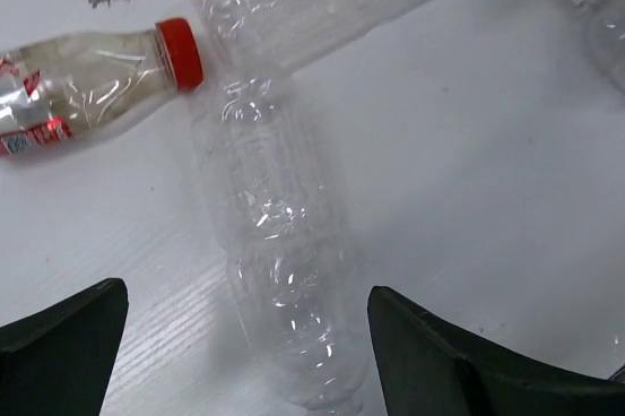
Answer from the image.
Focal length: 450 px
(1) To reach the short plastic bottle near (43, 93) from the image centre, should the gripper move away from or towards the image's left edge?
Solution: Towards
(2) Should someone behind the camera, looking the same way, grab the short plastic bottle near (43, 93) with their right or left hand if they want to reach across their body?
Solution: Right
